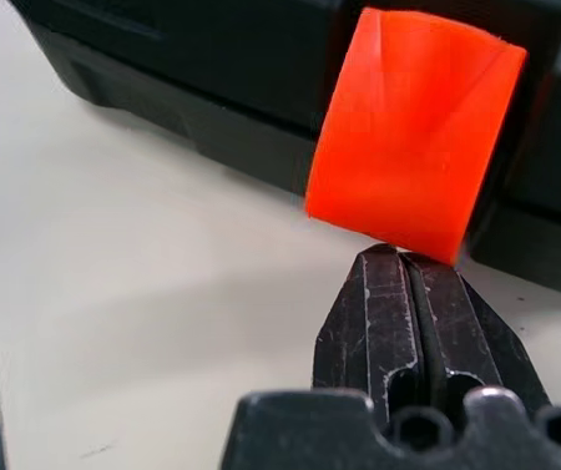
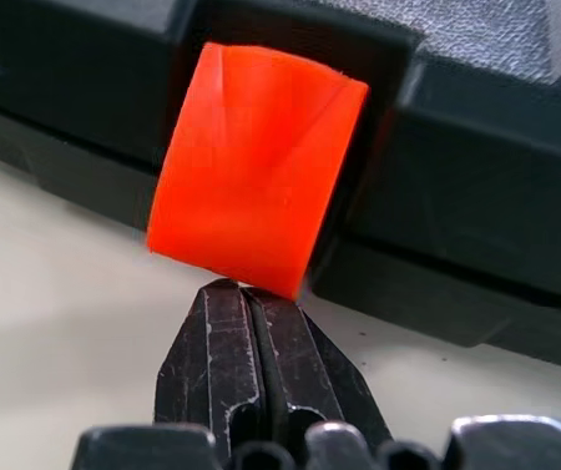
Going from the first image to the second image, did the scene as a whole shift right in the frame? no
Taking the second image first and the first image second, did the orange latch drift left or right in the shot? right
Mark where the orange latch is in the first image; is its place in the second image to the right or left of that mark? left
